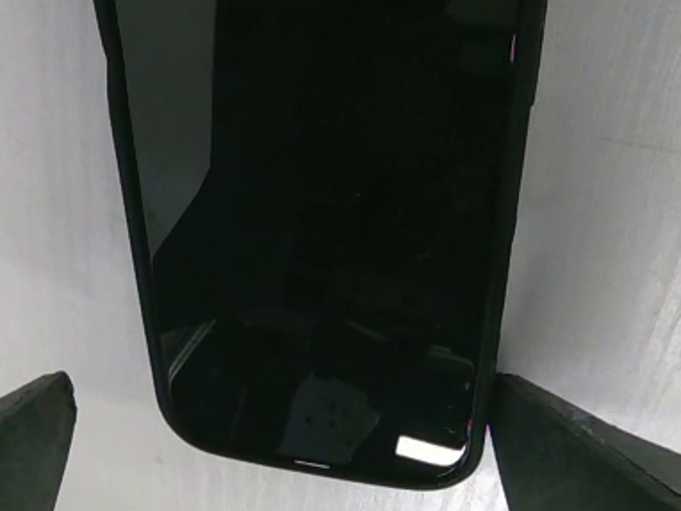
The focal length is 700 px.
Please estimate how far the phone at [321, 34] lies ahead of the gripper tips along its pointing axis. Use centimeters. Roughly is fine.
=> 3cm
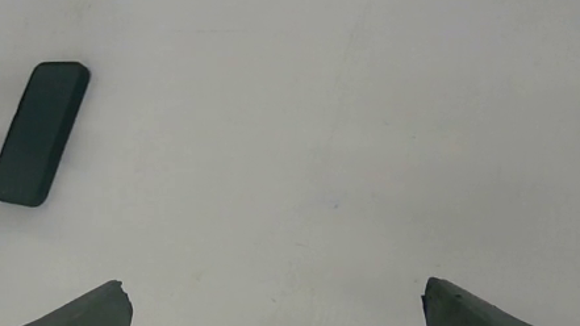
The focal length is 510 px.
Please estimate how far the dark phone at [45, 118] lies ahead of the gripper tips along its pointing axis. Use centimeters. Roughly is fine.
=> 32cm
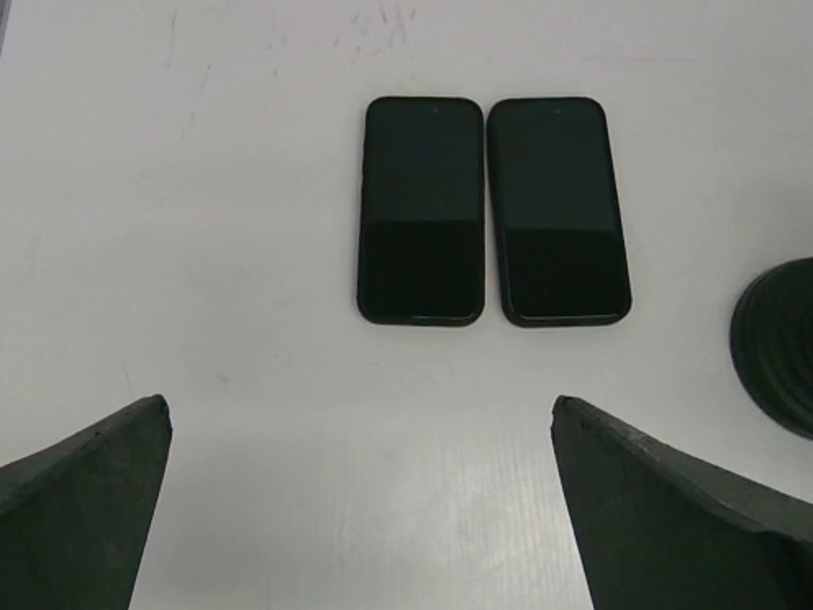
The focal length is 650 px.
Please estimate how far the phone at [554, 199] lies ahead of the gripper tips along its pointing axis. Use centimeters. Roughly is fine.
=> 24cm
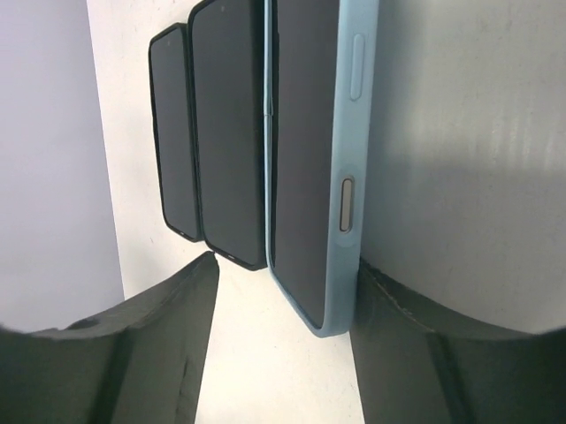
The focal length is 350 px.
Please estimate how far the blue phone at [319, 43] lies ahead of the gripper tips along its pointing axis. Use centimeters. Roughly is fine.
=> 3cm
